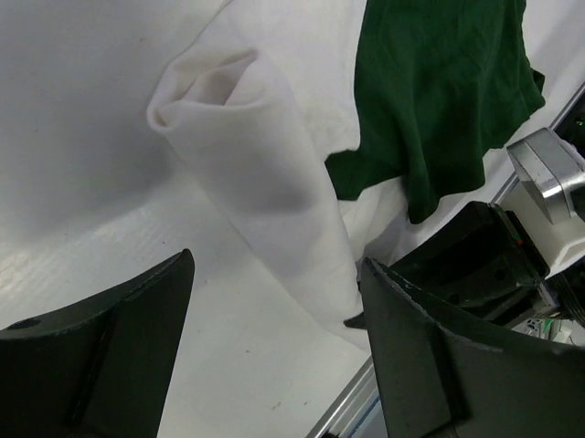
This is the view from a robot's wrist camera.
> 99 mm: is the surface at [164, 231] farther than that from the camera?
Yes.
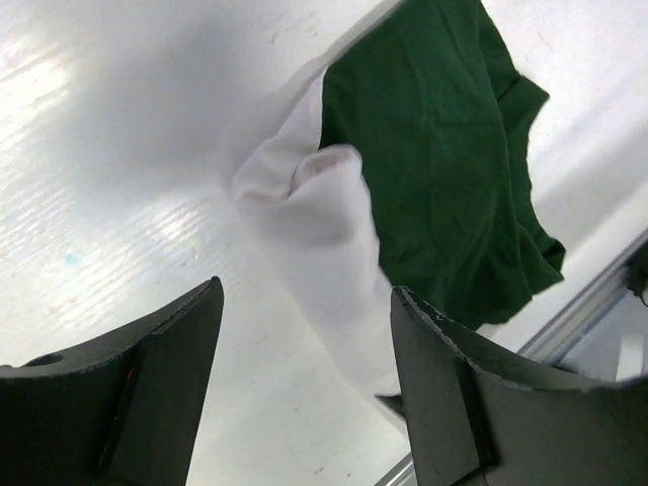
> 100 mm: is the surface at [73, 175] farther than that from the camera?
Yes.
